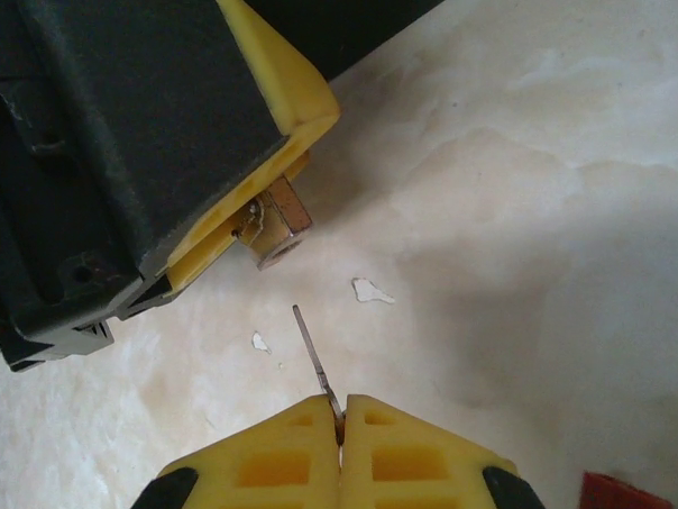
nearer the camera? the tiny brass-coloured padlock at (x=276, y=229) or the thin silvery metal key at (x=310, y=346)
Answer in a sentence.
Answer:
The closer one is the tiny brass-coloured padlock.
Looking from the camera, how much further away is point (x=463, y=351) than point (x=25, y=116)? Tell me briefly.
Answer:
35 mm farther.
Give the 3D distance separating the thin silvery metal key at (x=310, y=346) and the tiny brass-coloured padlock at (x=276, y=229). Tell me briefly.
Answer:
About 44 mm apart.
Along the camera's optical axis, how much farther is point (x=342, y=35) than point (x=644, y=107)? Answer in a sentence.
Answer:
Point (x=342, y=35) is 50 mm farther back.
